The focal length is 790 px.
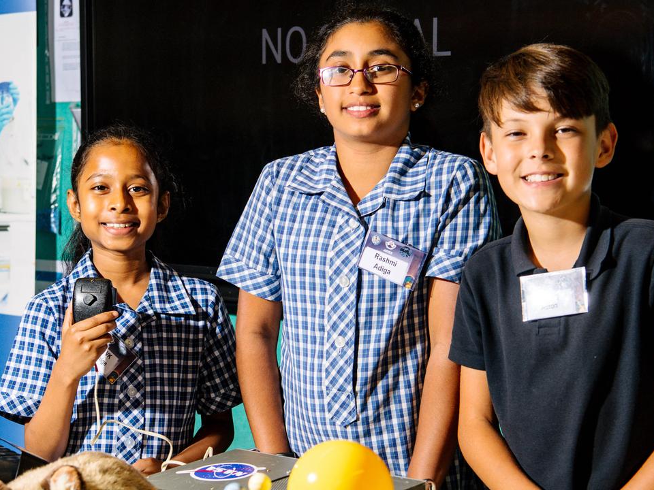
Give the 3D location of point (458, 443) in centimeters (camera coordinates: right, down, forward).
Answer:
(24, 36, 144)

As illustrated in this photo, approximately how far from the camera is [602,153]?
4.10 ft

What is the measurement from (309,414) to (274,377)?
0.38ft

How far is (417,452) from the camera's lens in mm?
1387

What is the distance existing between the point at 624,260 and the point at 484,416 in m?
0.33

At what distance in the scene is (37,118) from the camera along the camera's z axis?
3.04 m

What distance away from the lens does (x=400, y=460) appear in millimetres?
1472

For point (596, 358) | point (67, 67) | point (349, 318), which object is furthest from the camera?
point (67, 67)

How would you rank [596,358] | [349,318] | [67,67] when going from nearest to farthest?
[596,358], [349,318], [67,67]

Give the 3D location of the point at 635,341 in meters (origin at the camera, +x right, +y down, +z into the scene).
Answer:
(0.45, 0.14, 1.14)

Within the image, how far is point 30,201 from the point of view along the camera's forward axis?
3113 mm

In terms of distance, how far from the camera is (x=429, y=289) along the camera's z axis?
1458 millimetres

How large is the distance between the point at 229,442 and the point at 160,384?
7.7 inches

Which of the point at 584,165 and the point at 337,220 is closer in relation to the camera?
the point at 584,165

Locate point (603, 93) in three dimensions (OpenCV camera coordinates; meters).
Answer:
(0.44, -0.24, 1.25)

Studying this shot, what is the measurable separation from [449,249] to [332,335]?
0.27 meters

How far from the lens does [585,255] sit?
3.90 feet

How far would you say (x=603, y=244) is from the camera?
3.91ft

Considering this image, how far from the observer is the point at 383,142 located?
1.52m

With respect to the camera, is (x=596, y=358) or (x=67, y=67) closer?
(x=596, y=358)

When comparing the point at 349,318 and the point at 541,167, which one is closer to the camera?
the point at 541,167

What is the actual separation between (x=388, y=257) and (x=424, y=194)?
138 millimetres

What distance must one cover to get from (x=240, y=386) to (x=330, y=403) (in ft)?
0.65
